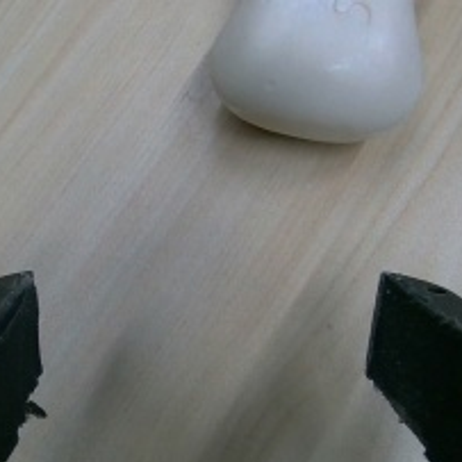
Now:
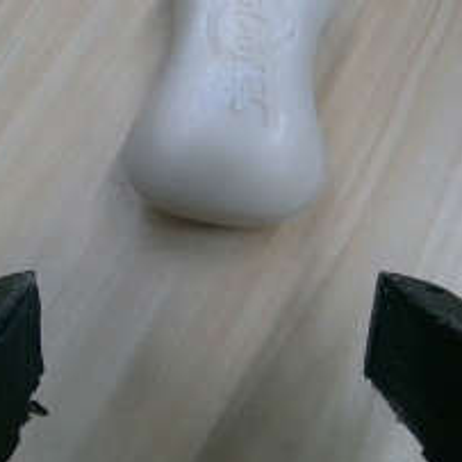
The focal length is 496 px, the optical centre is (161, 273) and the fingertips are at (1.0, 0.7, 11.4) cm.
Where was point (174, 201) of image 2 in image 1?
[262, 106]
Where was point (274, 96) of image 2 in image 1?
out of view
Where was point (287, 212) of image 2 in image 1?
[379, 126]
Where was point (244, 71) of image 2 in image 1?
out of view
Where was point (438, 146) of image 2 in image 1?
out of view
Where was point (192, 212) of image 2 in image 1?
[277, 123]
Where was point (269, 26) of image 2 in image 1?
out of view
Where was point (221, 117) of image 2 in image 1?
[324, 15]
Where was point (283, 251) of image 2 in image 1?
[364, 174]
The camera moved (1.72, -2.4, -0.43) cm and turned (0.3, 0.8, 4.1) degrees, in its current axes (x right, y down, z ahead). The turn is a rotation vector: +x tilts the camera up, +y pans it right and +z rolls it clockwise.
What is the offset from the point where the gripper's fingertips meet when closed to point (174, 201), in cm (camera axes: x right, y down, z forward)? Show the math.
In image 1: (262, 106)
Lens distortion: small
Without the rotation = (262, 106) rotated by (-0.3, -0.8, -4.1) degrees = (243, 103)
Shift in y = 103 - 201 = -98 px
Pixels from centre = 103 - 273 = -170 px
Depth = (focal length * move down - pixels from centre * move ahead) / shift = (496 * (-2.4) - (-170) * (-0.43)) / (-98) = (-1190.4 - 73.1) / (-98) = -1263.5 / (-98) = 12.9 cm
Right of the camera = (x - centre x) * depth / focal length = (174 - 161) * 12.9 / 496 = 0.3 cm
Down from the camera = (y - centre y) * depth / focal length = (201 - 273) * 12.9 / 496 = -1.9 cm
Offset = (right, down, depth) - fingertips = (0.3, -1.9, 12.9) - (1.0, 0.7, 11.4) = (-0.7, -2.6, 1.5) cm
Would the fingertips close on that exact spot? no
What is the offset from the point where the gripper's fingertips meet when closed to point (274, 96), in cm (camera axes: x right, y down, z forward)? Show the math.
In image 1: out of view, so can't triangulate
Depth ≈ 12.0 cm
Right of the camera = (x - centre x) * depth / focal length = (274 - 161) * 12.0 / 496 = 2.7 cm
Down from the camera = (y - centre y) * depth / focal length = (96 - 273) * 12.0 / 496 = -4.3 cm
Offset = (right, down, depth) - fingertips = (2.7, -4.3, 12.0) - (1.0, 0.7, 11.4) = (1.7, -5.0, 0.6) cm
Would the fingertips close on that exact spot? no
